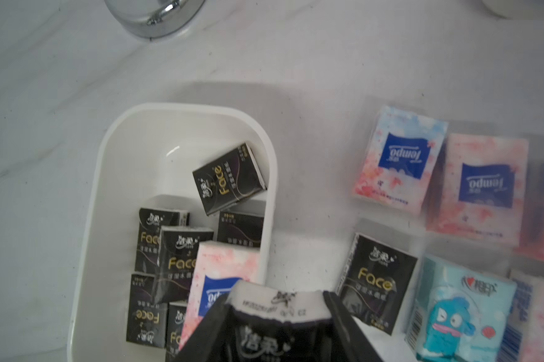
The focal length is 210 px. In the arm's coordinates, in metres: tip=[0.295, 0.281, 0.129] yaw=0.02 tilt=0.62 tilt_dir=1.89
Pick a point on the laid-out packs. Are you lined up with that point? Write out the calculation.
Laid-out packs: pixel (476, 189)
Where the gripper would land, going straight down: (280, 304)
Error right in the picture: about 0.132 m
Error up in the picture: about 0.057 m
Picture right, in the arm's axes = (cos(yaw), sin(yaw)) = (cos(0.02), sin(0.02)) = (1.000, 0.020)
Picture up, in the arm's axes = (-sin(yaw), cos(yaw)) = (-0.020, 1.000)
Move = error right * picture right + error up * picture up = 0.132 * (1.000, 0.020) + 0.057 * (-0.020, 1.000) = (0.131, 0.060) m
Target = tip + move = (0.295, 0.281) + (0.131, 0.060) = (0.426, 0.341) m
Distance to move = sqrt(0.131^2 + 0.060^2) = 0.144 m
Lined up (within 0.02 m)? 0.144 >= 0.02, so no
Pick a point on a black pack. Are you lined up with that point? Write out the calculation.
Black pack: pixel (279, 337)
Where the gripper would land, going straight down: (280, 304)
Error right in the picture: about 0.005 m
Error up in the picture: about 0.002 m
Picture right, in the arm's axes = (cos(yaw), sin(yaw)) = (cos(0.02), sin(0.02)) = (1.000, 0.020)
Picture up, in the arm's axes = (-sin(yaw), cos(yaw)) = (-0.020, 1.000)
Move = error right * picture right + error up * picture up = 0.005 * (1.000, 0.020) + 0.002 * (-0.020, 1.000) = (0.005, 0.002) m
Target = tip + move = (0.295, 0.281) + (0.005, 0.002) = (0.300, 0.283) m
Distance to move = sqrt(0.005^2 + 0.002^2) = 0.005 m
Lined up (within 0.02 m)? 0.005 < 0.02, so yes
